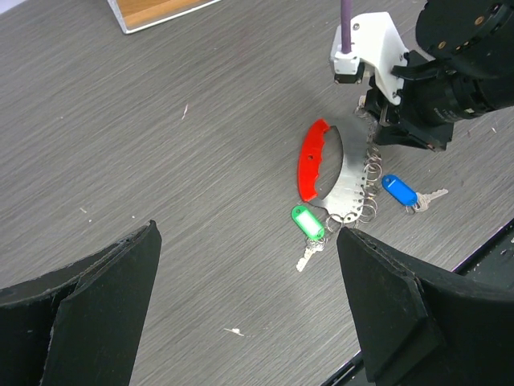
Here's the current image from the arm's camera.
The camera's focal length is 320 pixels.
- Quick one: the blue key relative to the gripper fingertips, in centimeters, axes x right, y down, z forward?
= (18.1, -2.5, 24.6)
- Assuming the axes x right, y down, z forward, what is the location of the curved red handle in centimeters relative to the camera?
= (6.9, -5.2, 40.9)
